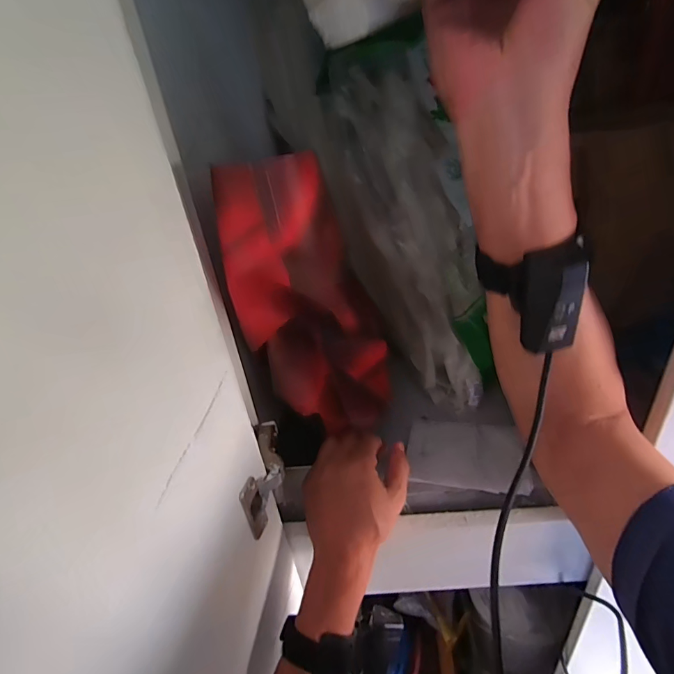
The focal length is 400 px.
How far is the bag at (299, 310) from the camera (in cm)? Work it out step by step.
Endpoints: (247, 164), (350, 430)
Physical size ≈ 26.4 cm
Apparent size = √((350 − 247)² + (430 − 164)²) = 285 px
Depth = focal length × physical size / apparent size = 400 × 26.4 / 285 = 37.1 cm
